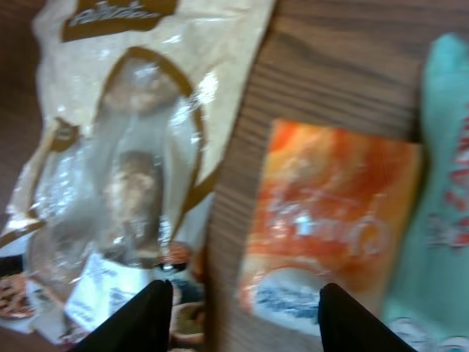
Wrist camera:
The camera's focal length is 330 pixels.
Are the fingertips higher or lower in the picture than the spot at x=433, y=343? The fingertips are higher in the picture.
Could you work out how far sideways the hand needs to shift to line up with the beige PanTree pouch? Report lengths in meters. 0.045 m to the left or so.
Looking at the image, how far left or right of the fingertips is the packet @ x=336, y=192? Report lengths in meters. Roughly 0.030 m to the right.
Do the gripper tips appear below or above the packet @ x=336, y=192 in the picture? In the picture, the gripper tips are below the packet @ x=336, y=192.
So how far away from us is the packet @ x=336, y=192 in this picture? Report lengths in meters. It's roughly 0.112 m from the lens.
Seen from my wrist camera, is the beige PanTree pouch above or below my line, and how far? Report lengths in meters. Roughly 0.059 m up.
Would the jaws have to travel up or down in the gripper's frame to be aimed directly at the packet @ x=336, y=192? The gripper should go up.
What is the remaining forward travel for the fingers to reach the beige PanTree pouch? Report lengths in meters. About 0.081 m.
